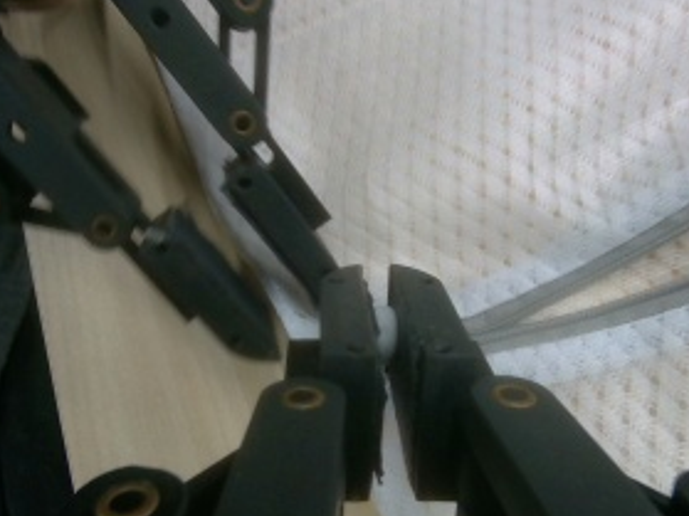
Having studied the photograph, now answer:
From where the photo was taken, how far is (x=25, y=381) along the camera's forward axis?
0.20m

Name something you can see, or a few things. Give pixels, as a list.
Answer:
- white mesh bag [566, 112]

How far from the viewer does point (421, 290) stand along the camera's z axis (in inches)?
3.56

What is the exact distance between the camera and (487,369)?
7.4cm

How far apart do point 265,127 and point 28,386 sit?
14.9cm

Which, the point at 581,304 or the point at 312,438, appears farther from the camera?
the point at 581,304

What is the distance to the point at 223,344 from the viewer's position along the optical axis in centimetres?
13.7

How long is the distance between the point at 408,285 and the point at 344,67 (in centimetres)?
9.6

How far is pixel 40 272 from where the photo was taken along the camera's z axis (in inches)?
6.21

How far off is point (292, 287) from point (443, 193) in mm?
49

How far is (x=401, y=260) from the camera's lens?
149mm

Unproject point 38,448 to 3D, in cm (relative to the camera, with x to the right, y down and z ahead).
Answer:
(-11.8, 7.3, 19.9)

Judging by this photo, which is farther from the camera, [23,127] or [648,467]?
[648,467]

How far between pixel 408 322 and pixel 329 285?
0.061ft

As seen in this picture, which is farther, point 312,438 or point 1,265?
point 1,265

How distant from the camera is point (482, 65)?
15.9cm

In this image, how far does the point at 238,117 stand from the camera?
0.12 metres

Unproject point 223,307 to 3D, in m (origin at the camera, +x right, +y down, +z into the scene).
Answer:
(-0.030, 0.012, 0.131)
